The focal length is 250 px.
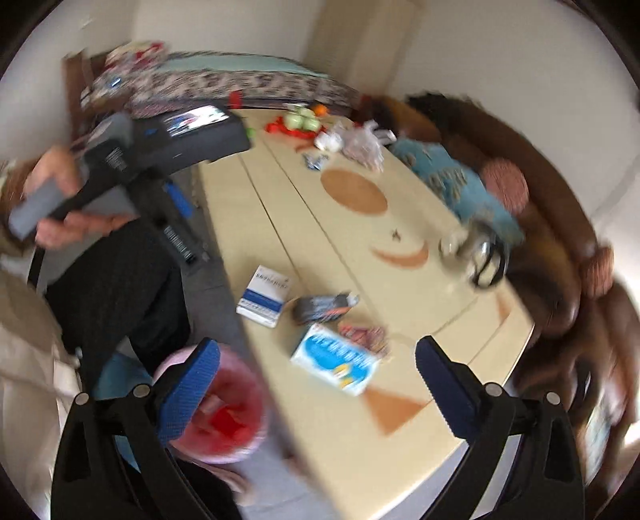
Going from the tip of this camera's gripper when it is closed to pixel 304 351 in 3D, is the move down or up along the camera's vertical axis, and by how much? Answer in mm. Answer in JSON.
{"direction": "down", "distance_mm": 69}

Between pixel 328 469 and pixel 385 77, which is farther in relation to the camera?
pixel 385 77

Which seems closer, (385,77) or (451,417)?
(451,417)

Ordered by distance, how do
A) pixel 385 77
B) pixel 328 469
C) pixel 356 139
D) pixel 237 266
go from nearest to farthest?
pixel 328 469
pixel 237 266
pixel 356 139
pixel 385 77

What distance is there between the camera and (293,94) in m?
1.570

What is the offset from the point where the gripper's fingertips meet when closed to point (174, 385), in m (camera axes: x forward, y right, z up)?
(-0.060, -0.052, -0.005)

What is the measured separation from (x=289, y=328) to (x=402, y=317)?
210 millimetres

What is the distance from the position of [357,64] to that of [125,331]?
9.226 ft

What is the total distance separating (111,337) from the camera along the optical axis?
0.320m

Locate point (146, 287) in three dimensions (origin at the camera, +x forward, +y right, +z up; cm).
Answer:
(37.4, -31.4, -3.3)

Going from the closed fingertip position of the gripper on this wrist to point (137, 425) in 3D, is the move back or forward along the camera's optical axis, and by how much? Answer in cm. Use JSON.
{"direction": "back", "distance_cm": 8.3}

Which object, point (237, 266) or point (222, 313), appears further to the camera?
point (222, 313)

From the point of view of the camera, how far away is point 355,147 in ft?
2.444

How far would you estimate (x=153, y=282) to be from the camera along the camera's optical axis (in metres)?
0.387

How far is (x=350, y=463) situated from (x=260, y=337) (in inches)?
8.68

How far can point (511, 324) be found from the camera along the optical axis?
516mm

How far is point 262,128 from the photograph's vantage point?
745mm

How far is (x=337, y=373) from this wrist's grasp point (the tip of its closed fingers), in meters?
0.202

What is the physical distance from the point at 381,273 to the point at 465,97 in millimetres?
2045

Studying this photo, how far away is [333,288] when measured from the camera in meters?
0.420

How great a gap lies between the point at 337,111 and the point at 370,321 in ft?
6.756

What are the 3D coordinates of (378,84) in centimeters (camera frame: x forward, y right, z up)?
(214.4, 69.3, 210.3)

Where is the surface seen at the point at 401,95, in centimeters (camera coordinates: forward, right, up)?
(207.3, 92.4, 190.1)

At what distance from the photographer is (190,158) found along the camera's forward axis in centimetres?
15.2

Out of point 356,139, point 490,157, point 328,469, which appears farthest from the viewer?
point 490,157

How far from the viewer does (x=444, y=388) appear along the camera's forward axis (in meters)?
0.079

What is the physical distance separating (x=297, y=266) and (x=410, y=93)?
8.569 ft
